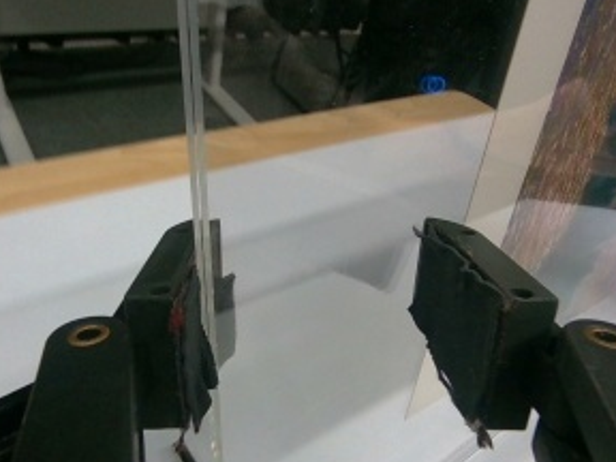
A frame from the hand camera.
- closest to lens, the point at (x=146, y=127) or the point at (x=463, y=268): point at (x=463, y=268)
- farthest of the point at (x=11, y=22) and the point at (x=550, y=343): point at (x=11, y=22)
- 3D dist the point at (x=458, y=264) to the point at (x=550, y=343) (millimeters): 21
